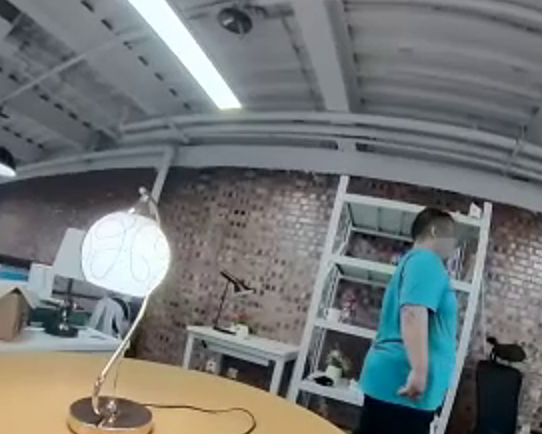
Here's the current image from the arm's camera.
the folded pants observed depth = not in view
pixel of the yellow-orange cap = not in this picture
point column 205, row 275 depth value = 297 cm
